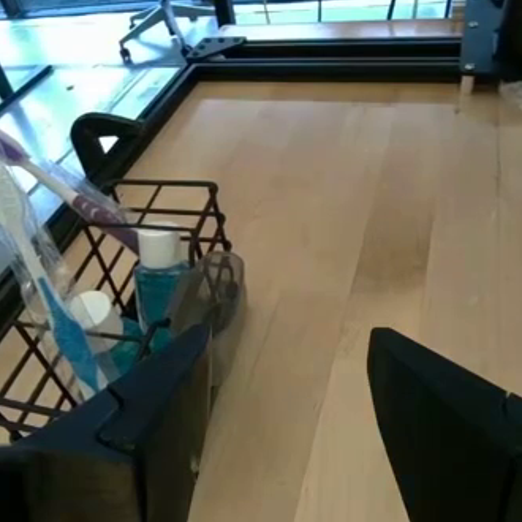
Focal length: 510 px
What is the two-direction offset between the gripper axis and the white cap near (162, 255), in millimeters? Left: 54 mm / down: 38 mm.
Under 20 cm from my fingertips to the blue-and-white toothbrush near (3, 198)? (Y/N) Y
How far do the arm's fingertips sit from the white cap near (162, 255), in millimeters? 176 mm.
